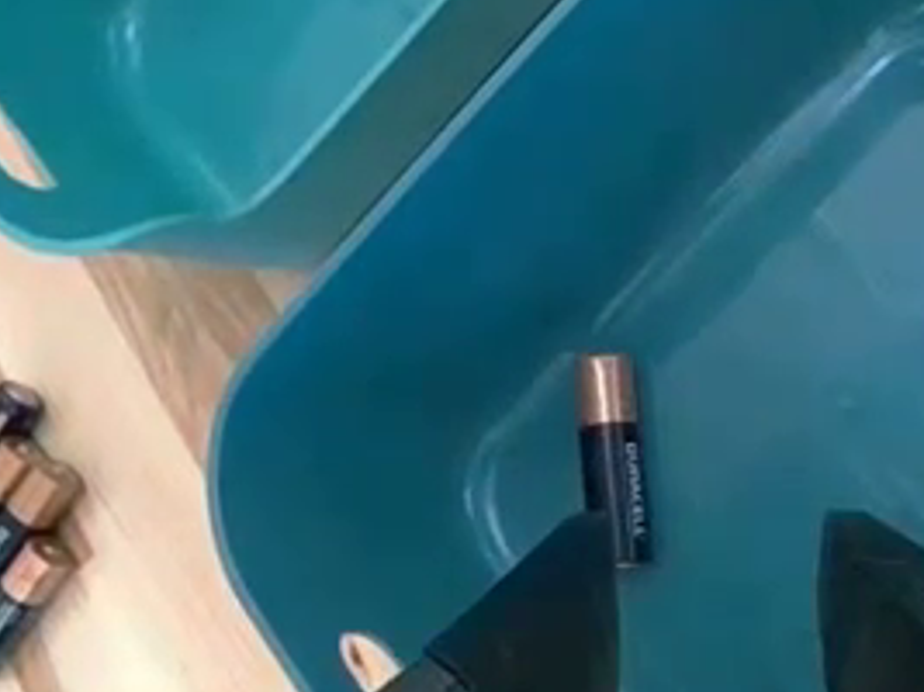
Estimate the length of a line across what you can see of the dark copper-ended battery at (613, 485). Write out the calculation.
True size ≈ 4.9 cm
Edge pixels: (603, 352), (620, 566)
Size in pixels = √((620 - 603)² + (566 - 352)²) = 215 px
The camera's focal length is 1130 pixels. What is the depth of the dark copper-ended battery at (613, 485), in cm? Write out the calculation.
Distance = focal length · true size / size in pixels = 1130 · 4.9 / 215 = 25.8 cm
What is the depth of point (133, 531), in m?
0.326
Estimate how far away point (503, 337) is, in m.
0.259
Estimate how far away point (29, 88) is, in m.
0.300
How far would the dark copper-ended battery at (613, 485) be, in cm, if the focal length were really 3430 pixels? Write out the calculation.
Distance = focal length · true size / size in pixels = 3430 · 4.9 / 215 = 78.2 cm
